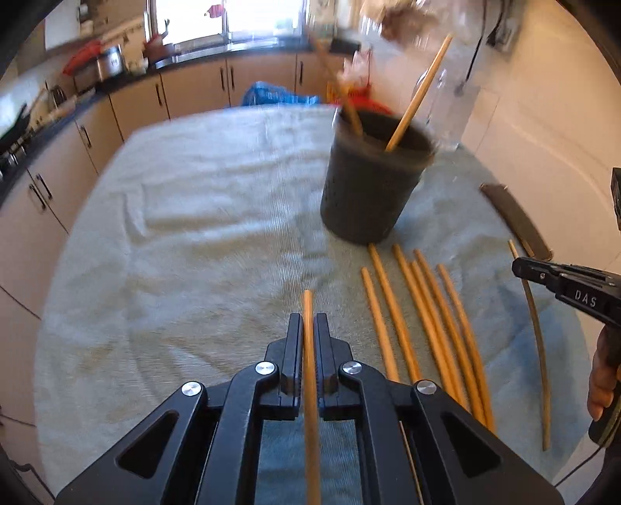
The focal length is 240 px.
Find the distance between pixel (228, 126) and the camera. Close to 13.7 inches.
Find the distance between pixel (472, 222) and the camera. Close to 10.2 inches.
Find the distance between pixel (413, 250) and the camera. Close to 8.7 inches.
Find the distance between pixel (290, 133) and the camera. Close to 13.3 inches.
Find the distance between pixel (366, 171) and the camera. Close to 6.1 inches.
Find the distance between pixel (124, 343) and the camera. Close to 5.6 inches.
